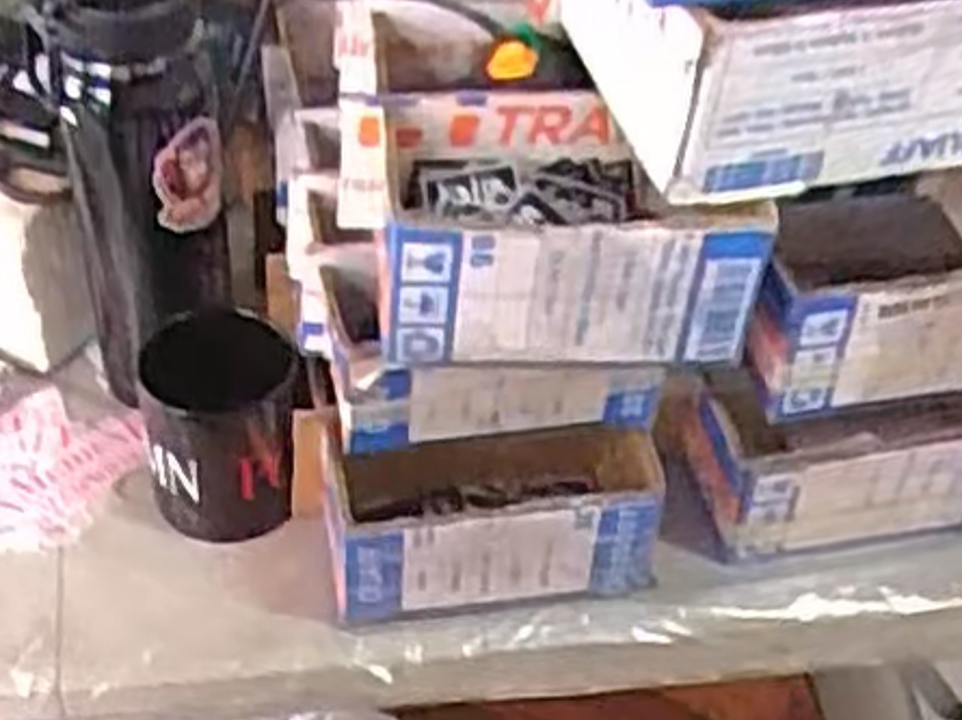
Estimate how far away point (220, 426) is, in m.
0.731
